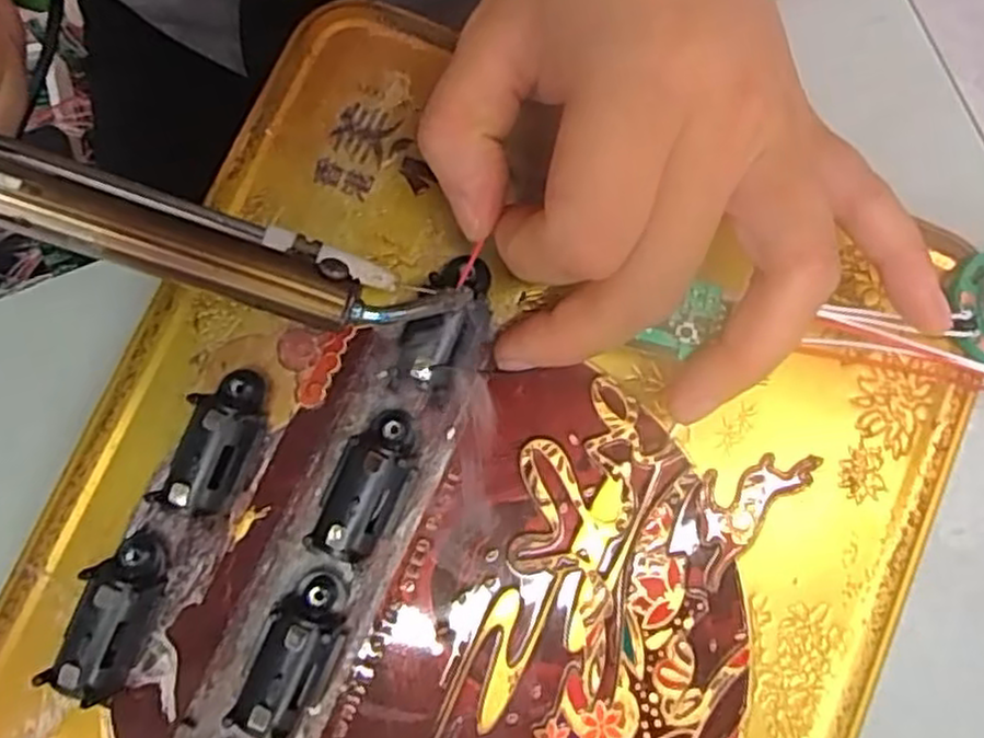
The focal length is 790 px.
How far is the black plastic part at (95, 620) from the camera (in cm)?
17.8
